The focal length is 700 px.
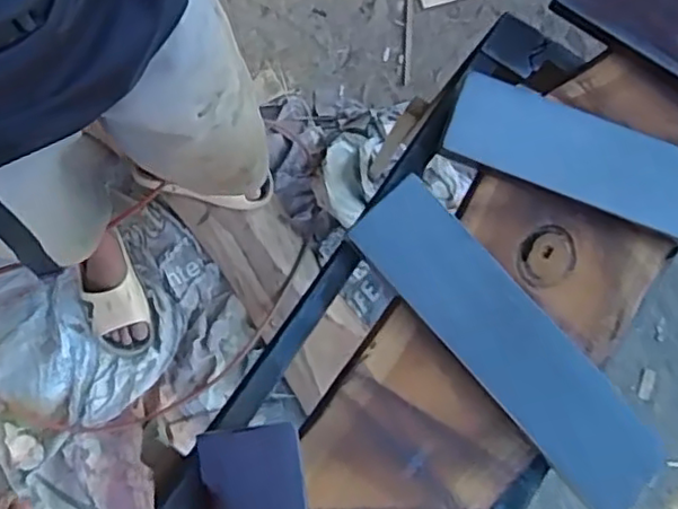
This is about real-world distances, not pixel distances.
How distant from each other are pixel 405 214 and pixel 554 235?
0.136 metres

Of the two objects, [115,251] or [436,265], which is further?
[115,251]

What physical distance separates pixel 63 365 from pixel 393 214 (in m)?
0.920

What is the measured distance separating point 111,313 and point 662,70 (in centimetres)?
99.4

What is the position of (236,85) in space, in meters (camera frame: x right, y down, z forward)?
(-0.107, -0.175, 0.696)

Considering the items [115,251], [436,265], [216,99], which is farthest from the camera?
[115,251]

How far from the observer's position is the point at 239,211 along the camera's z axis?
1320 mm

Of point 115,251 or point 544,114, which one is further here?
point 115,251

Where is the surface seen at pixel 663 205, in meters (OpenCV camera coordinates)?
(0.279, -0.045, 0.631)

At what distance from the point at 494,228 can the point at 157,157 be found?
0.388 m

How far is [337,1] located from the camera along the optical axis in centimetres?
147.1

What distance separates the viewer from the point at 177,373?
4.268 ft

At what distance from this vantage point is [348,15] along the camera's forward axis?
4.825 feet

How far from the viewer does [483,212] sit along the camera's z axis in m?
0.624

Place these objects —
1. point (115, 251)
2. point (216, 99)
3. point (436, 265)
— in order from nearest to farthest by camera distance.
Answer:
point (436, 265)
point (216, 99)
point (115, 251)

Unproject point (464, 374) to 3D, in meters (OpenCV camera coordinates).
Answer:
(0.101, 0.097, 0.599)

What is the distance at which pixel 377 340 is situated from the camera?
60.0cm

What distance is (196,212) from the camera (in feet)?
4.347

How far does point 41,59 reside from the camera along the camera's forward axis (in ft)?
1.381

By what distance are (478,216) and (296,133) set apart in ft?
2.734

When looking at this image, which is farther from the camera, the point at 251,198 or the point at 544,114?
the point at 251,198

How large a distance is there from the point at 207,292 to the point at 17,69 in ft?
3.085

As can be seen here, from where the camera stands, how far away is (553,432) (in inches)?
22.59
